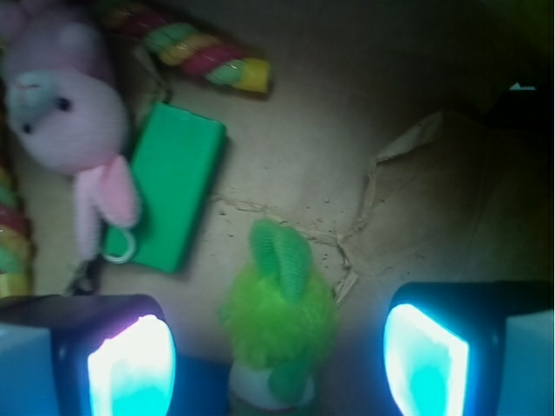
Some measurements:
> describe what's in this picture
a gripper with glowing fingertips is over a worn brown surface with some soft toys, a green block-like object and twisted colorful sticks.
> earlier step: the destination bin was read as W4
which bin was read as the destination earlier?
bin W4
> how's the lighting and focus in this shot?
it's dim and a bit blurry, with bright glare on the fingertips.
> From this vantage point, how far off is pixel (x=146, y=55)?
approximately 12 cm
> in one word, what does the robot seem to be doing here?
grasping
> Need depth of the green animal near (x=277, y=303) from the camera.
approximately 10 cm
> How do pixel (x=440, y=106) and pixel (x=259, y=297) compare, which is closer to the camera?
pixel (x=259, y=297)
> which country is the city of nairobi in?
kenya
